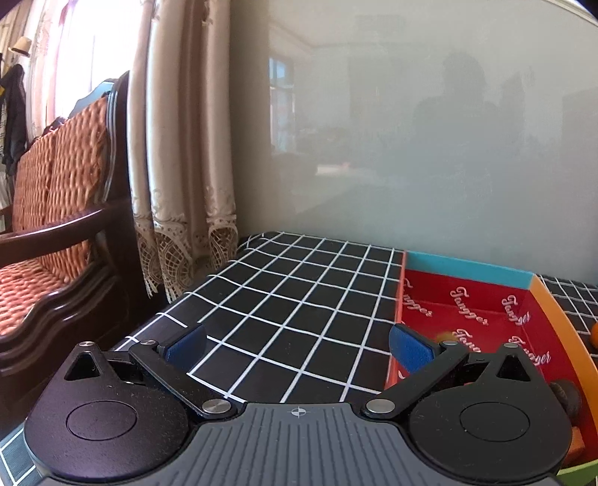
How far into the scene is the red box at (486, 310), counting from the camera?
About 0.265 metres

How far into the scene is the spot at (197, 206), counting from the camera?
About 0.514 metres

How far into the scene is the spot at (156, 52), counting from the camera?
About 0.338 metres

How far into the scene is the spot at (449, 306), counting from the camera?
About 0.279 metres

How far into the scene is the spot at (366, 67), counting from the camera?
About 0.380 metres

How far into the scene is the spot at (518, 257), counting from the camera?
About 0.382 metres

